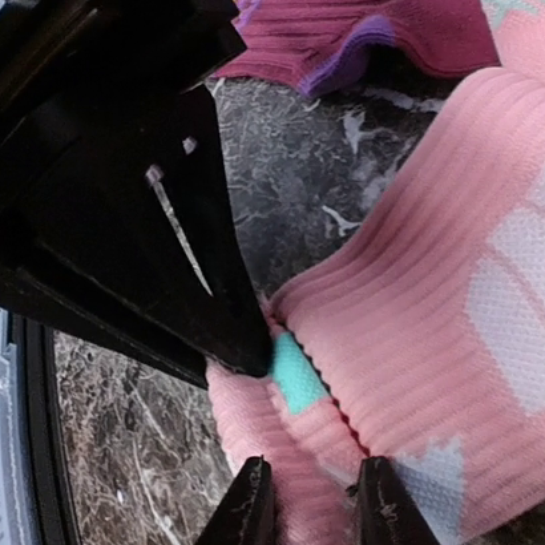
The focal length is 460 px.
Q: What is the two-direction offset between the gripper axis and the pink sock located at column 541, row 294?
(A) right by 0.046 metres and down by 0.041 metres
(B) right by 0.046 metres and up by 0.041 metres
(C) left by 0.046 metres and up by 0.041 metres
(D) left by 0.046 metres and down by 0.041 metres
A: (B)
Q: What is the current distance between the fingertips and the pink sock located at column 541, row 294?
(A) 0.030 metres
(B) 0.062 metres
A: (B)
